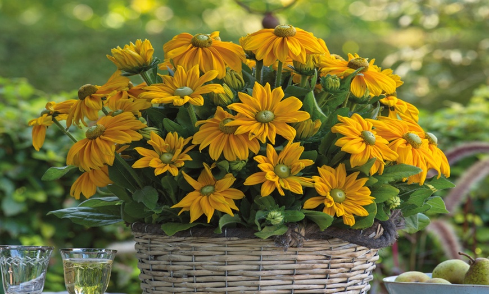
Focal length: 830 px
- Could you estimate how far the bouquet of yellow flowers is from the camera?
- around 1.038 m
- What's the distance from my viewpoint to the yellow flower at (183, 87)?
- around 1.063 m
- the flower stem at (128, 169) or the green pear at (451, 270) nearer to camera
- the flower stem
